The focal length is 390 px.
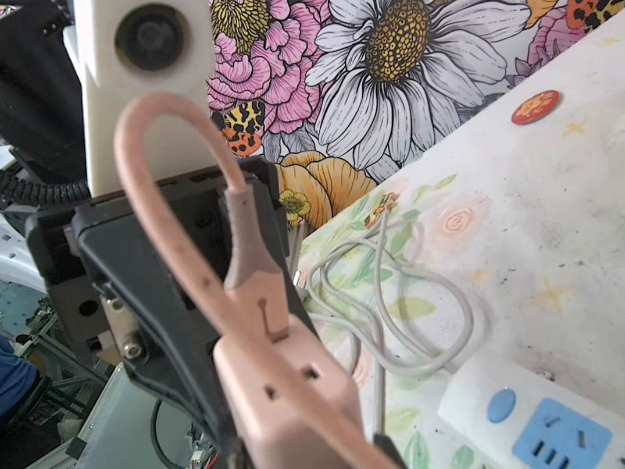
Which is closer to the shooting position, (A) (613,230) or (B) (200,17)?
(B) (200,17)

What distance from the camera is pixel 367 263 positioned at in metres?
0.464

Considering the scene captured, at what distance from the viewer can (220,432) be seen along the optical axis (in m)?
0.098

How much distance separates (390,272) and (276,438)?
356 millimetres

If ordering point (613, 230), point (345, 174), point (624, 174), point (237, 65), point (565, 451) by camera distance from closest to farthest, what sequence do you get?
point (565, 451)
point (613, 230)
point (624, 174)
point (237, 65)
point (345, 174)

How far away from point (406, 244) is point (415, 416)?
18.9 centimetres

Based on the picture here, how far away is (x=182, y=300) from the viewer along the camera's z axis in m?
0.118

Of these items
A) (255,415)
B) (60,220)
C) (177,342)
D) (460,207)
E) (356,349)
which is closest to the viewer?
(255,415)

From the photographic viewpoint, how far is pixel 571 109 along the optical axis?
0.397 meters

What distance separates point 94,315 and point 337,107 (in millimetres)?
501

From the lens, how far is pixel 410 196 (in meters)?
0.500

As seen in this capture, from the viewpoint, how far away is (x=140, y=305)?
0.381 ft

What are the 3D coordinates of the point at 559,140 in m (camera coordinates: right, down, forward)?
(0.237, -0.084, 0.379)

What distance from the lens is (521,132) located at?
0.428 meters

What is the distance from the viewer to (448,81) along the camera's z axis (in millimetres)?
561

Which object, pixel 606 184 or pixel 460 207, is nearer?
pixel 606 184

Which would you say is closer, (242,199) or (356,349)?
(242,199)

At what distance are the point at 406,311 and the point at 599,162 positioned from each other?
0.200 meters

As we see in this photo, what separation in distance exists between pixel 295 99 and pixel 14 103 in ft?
1.469

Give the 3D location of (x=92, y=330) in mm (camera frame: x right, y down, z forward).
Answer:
(-88, 36, 155)

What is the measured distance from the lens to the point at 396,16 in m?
0.525

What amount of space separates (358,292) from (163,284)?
337 mm

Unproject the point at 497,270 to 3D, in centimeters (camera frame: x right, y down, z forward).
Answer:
(15.3, 2.8, 32.4)
